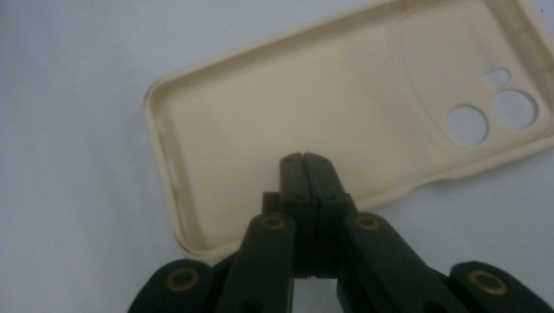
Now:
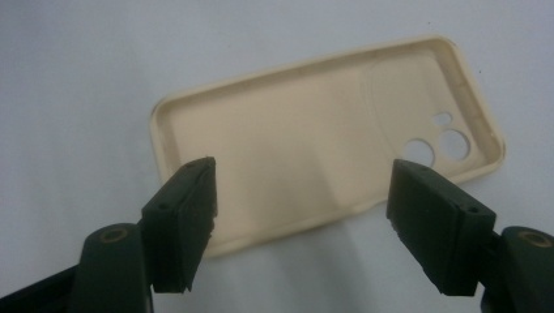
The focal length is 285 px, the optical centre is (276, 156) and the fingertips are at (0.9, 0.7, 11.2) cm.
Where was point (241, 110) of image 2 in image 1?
[245, 88]
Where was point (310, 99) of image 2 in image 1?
[326, 69]
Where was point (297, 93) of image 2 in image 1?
[309, 63]
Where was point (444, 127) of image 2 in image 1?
[500, 87]
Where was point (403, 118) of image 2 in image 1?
[442, 81]
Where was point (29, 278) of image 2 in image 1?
out of view
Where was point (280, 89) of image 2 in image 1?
[289, 61]
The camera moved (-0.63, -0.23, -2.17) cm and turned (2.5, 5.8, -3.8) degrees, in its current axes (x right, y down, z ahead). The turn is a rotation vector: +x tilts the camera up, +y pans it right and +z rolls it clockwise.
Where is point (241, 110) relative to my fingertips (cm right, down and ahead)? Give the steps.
Same point in image 1: (245, 88)
Lens distortion: small
With the camera's turn undone = (245, 88) rotated by (-2.5, -5.8, 3.8) degrees = (220, 97)
Disparity in x = 220 - 241 = -21 px
Pixels from centre = 220 - 276 = -56 px
Depth = (focal length × move right - pixels from centre × move ahead) / disparity = (285 × (-0.63) - (-56) × (-2.17)) / (-21) = (-179.55 - 121.52) / (-21) = -301.07 / (-21) = 14.3 cm
Right of the camera = (x - centre x) × depth / focal length = (241 - 276) × 14.3 / 285 = -1.8 cm
Down from the camera = (y - centre y) × depth / focal length = (110 - 156) × 14.3 / 285 = -2.3 cm
From the fingertips = (right, down, depth) - fingertips = (-1.8, -2.3, 14.3) - (0.9, 0.7, 11.2) = (-2.7, -3.0, 3.1) cm
Between the fingers? no
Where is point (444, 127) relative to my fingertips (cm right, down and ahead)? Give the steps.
Same point in image 1: (500, 87)
Lens distortion: small
With the camera's turn undone = (500, 87) rotated by (-2.5, -5.8, 3.8) degrees = (458, 117)
Disparity in x = 458 - 444 = 14 px
Pixels from centre = 458 - 276 = 182 px
Depth = (focal length × move right - pixels from centre × move ahead) / disparity = (285 × (-0.63) - 182 × (-2.17)) / 14 = (-179.55 - (-394.94)) / 14 = 215.39 / 14 = 15.4 cm
Right of the camera = (x - centre x) × depth / focal length = (444 - 276) × 15.4 / 285 = 9.1 cm
Down from the camera = (y - centre y) × depth / focal length = (127 - 156) × 15.4 / 285 = -1.6 cm
From the fingertips = (right, down, depth) - fingertips = (9.1, -1.6, 15.4) - (0.9, 0.7, 11.2) = (8.2, -2.3, 4.2) cm
Between the fingers? no
